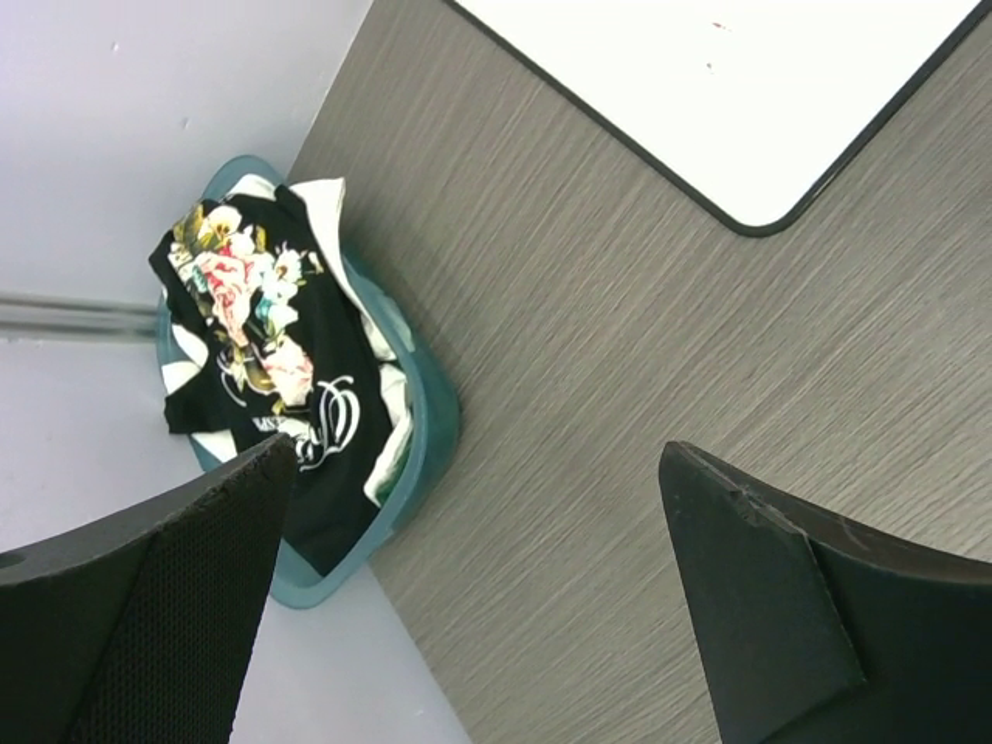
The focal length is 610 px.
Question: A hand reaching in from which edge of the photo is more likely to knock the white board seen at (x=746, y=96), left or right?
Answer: right

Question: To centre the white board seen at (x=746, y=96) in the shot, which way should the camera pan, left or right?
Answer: right

